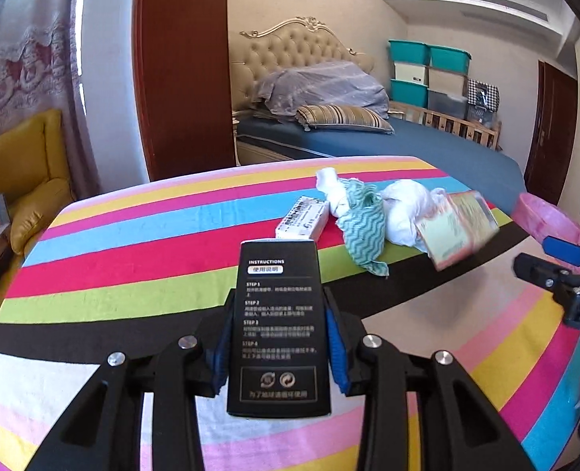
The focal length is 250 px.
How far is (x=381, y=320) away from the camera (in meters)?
0.173

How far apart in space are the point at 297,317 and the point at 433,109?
360.2 cm

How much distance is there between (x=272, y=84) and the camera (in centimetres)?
145.6

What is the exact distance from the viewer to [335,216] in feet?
0.908

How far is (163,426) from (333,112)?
147.7cm

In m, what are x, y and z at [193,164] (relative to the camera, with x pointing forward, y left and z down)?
(0.657, 0.277, -0.206)

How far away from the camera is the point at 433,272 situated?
21.2 cm

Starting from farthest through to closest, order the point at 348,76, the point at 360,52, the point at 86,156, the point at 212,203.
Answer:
the point at 360,52, the point at 348,76, the point at 86,156, the point at 212,203

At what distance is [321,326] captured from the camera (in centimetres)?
9.7

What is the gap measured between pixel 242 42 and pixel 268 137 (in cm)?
88.1

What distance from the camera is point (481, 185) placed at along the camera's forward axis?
76.0 centimetres

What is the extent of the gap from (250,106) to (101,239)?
1.788m

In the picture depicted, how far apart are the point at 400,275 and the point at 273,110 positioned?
158.9 centimetres

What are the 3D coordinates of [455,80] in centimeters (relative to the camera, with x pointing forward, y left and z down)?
(213.8, -213.0, -197.5)

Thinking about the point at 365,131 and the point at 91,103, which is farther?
the point at 365,131

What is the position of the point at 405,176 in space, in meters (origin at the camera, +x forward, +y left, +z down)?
(0.413, -0.214, -0.109)

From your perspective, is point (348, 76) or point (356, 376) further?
point (348, 76)

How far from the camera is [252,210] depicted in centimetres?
30.3

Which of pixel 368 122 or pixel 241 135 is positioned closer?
pixel 368 122

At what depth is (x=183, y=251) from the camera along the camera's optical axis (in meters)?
0.239

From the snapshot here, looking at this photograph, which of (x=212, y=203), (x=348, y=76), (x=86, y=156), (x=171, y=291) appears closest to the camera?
(x=171, y=291)

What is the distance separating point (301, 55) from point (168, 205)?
2217 millimetres

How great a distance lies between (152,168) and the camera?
1.924ft
